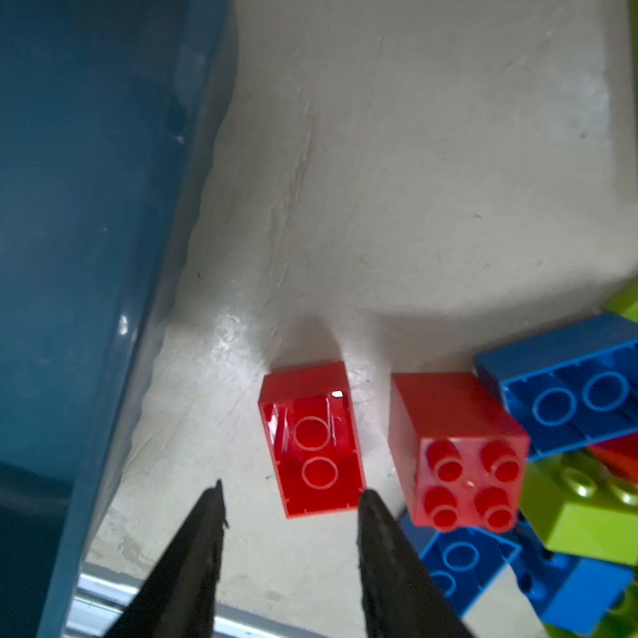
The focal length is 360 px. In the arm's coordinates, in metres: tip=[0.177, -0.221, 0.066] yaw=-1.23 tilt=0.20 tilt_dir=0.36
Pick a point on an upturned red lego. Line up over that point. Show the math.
Upturned red lego: pixel (311, 439)
Going straight down, the gripper lands at: (296, 446)
Gap right in the picture ≈ 0.005 m
Gap up in the picture ≈ 0.002 m
Picture right, in the arm's axes = (cos(yaw), sin(yaw)) = (cos(-1.23), sin(-1.23)) = (0.334, -0.942)
Picture up, in the arm's axes = (-sin(yaw), cos(yaw)) = (0.942, 0.334)
Move = gap right × picture right + gap up × picture up = 0.005 × (0.334, -0.942) + 0.002 × (0.942, 0.334) = (0.004, -0.004) m
New position = tip + move = (0.177, -0.221) + (0.004, -0.004) = (0.181, -0.225) m
Distance to move = √(0.004² + (-0.004)²) = 0.006 m
Lined up already (within 0.02 m)? 0.006 < 0.02, so yes
